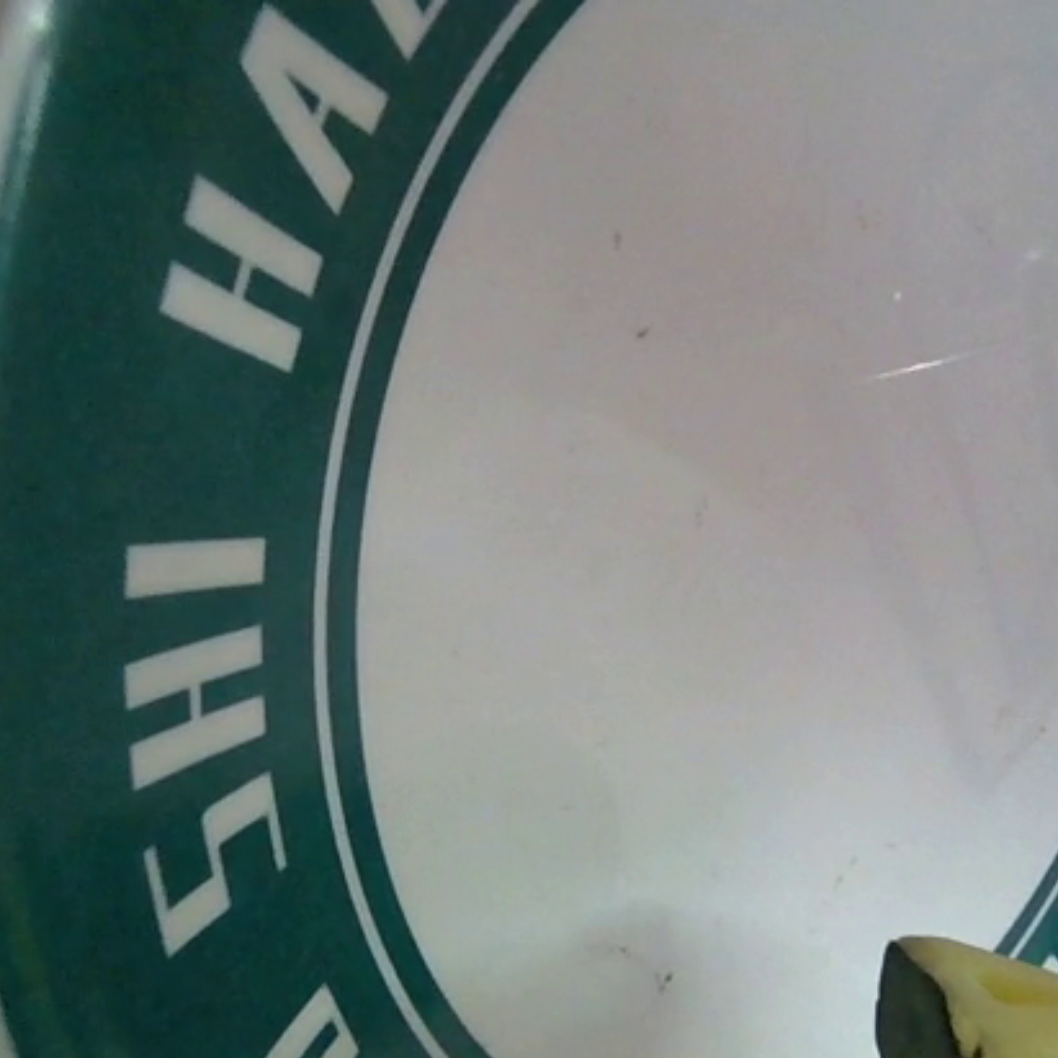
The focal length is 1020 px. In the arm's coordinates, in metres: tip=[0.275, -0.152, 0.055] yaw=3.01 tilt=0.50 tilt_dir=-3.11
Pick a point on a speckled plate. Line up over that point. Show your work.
Speckled plate: at (608, 513)
Going straight down, the gripper lands at: (488, 871)
Gap right in the image ≈ 0.019 m
Gap up in the image ≈ 0.036 m
Image right, in the arm's axes = (cos(yaw), sin(yaw)) = (cos(3.01), sin(3.01)) = (-0.991, 0.131)
Image up, in the arm's axes = (-sin(yaw), cos(yaw)) = (-0.131, -0.991)
Move = gap right × image right + gap up × image up = 0.019 × (-0.991, 0.131) + 0.036 × (-0.131, -0.991) = (-0.024, -0.033) m
Goal = tip + move = (0.275, -0.152) + (-0.024, -0.033) = (0.251, -0.185) m
Distance to move = √((-0.024)² + (-0.033)²) = 0.041 m
Lined up already (within 0.02 m)? 0.041 ≥ 0.02, so no
